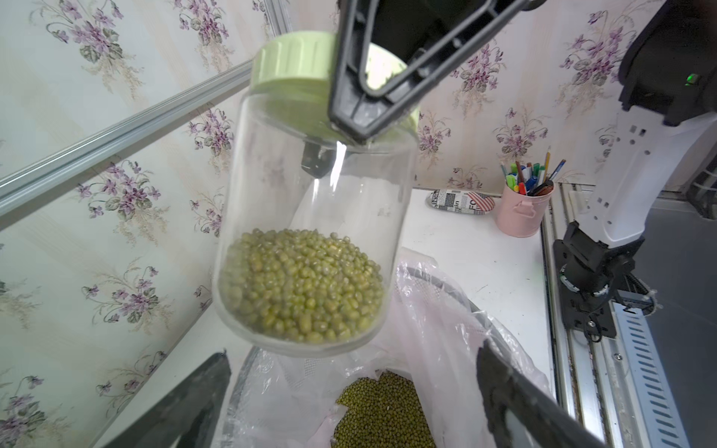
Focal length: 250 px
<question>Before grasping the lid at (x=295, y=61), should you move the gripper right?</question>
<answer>Nope</answer>
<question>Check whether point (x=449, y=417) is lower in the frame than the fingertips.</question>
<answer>Yep</answer>
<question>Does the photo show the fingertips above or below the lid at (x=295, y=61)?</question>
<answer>Below</answer>
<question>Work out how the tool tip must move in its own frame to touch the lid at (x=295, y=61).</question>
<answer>Left by 1.9 centimetres, up by 9.4 centimetres, forward by 3.0 centimetres</answer>
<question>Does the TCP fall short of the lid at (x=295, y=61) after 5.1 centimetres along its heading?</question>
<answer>Nope</answer>
